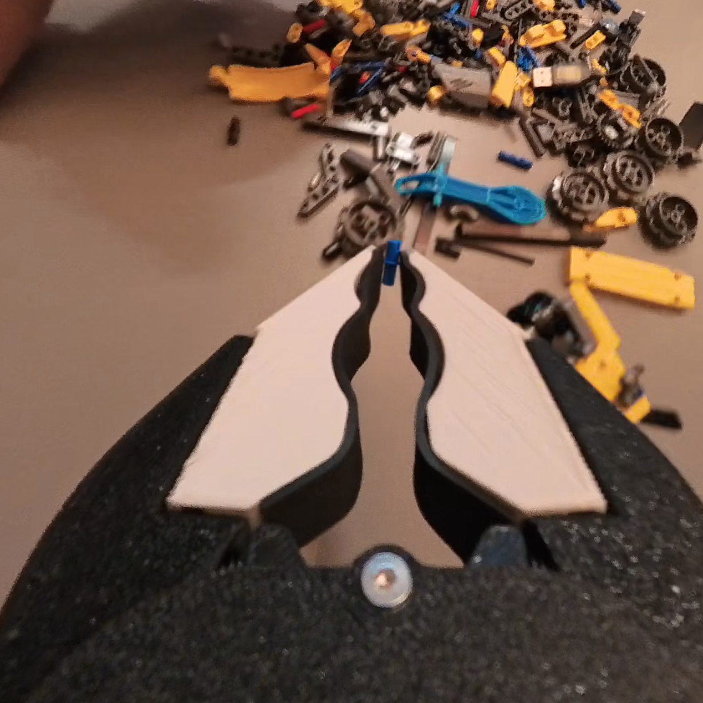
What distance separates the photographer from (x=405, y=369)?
251mm

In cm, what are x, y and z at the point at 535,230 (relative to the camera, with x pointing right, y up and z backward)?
(11.8, 7.8, -26.6)

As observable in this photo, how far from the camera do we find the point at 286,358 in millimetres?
92

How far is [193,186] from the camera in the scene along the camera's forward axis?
25.7 centimetres

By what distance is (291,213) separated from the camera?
0.26m

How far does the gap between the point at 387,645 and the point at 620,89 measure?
1.283 feet

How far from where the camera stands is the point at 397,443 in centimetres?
24.4

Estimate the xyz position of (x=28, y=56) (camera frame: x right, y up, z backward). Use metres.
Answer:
(-0.185, 0.172, -0.259)

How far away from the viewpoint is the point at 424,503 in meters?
0.08

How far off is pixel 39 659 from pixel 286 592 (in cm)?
2.7

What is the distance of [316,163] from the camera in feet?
0.88

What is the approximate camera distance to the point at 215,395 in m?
0.09

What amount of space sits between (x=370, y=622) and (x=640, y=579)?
0.03 meters

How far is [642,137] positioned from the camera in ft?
0.92

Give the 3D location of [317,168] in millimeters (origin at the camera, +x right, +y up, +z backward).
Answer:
(-20, 114, -266)
